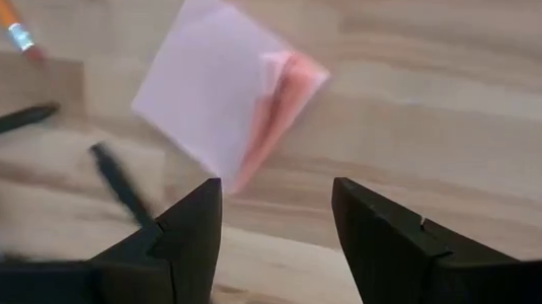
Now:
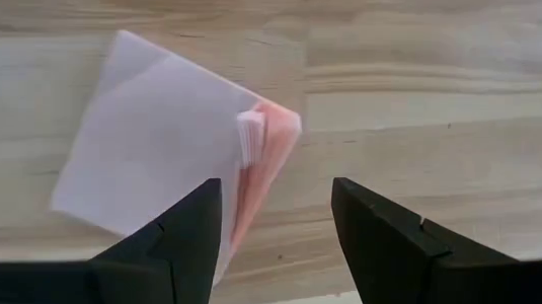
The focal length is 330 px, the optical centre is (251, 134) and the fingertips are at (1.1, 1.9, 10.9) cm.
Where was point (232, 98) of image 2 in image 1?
[265, 45]
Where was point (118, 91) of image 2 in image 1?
[186, 30]
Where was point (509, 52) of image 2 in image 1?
out of view
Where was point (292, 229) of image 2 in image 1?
[305, 177]
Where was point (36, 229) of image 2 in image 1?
[121, 121]
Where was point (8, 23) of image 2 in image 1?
out of view
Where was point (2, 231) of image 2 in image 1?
[100, 117]
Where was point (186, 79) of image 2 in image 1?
[235, 26]
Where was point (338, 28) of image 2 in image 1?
[372, 4]
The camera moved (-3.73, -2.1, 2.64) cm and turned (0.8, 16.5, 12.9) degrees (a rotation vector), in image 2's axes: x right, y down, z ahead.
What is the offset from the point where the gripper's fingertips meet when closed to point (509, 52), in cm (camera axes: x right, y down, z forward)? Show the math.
Match in image 1: out of view, so can't triangulate
Depth ≈ 15.0 cm
Right of the camera = (x - centre x) · depth / focal length = (509 - 251) · 15.0 / 330 = 11.7 cm
Down from the camera = (y - centre y) · depth / focal length = (52 - 134) · 15.0 / 330 = -3.7 cm
From the fingertips = (right, down, depth) - fingertips = (11.7, -3.7, 15.0) - (1.1, 1.9, 10.9) = (10.6, -5.6, 4.1) cm
Between the fingers? no
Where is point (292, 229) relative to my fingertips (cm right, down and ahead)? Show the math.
Match in image 1: (305, 177)
Lens distortion: small
Without the rotation = (305, 177) rotated by (-0.8, -16.5, -12.9) degrees = (219, 179)
Shift in x = 219 - 292 = -73 px
Pixels from centre = 219 - 251 = -32 px
Depth = (focal length · move right - pixels from centre · move ahead) / shift = (330 · (-3.73) - (-32) · 2.64) / (-73) = (-1230.9 - (-84.48)) / (-73) = -1146.42 / (-73) = 15.7 cm
Right of the camera = (x - centre x) · depth / focal length = (292 - 251) · 15.7 / 330 = 2.0 cm
Down from the camera = (y - centre y) · depth / focal length = (229 - 134) · 15.7 / 330 = 4.5 cm
From the fingertips = (right, down, depth) - fingertips = (2.0, 4.5, 15.7) - (1.1, 1.9, 10.9) = (0.9, 2.6, 4.8) cm
Between the fingers? no
